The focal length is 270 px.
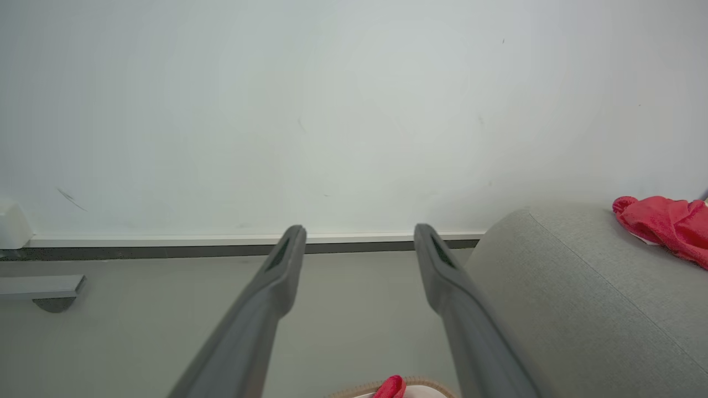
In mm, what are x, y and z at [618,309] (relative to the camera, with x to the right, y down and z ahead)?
(380, 143, 373)

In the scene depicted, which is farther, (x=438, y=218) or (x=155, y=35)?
(x=438, y=218)

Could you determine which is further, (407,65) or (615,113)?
(615,113)

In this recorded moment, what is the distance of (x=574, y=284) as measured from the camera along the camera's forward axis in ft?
1.398

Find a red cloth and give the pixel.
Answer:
(664, 224)

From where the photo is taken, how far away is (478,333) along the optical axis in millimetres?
64

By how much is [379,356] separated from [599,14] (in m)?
0.907

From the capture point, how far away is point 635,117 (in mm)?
775

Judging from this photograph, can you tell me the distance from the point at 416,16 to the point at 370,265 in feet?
2.014

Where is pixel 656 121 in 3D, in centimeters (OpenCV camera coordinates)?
(95.4, -28.3, 80.5)

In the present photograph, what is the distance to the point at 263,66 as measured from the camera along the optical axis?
49.5 cm

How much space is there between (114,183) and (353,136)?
1.701 feet

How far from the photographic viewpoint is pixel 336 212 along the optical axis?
732mm

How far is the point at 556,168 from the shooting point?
82.6cm

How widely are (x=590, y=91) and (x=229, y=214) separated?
985 millimetres

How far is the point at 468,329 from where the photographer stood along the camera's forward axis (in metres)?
0.066

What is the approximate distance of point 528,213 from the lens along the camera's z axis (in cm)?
54.3
